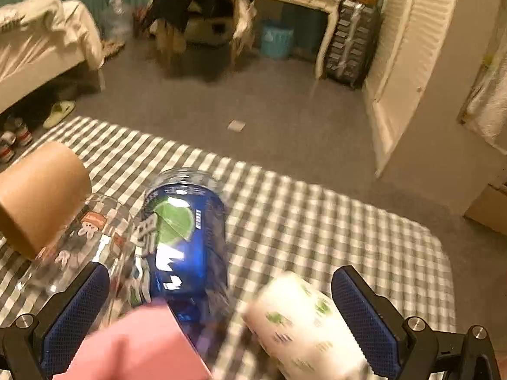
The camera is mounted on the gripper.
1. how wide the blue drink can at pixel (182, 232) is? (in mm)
My estimate is 56 mm.
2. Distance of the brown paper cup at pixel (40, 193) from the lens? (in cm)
Roughly 17.1 cm from the viewpoint.
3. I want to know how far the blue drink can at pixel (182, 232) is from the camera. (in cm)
Close to 16.5 cm.
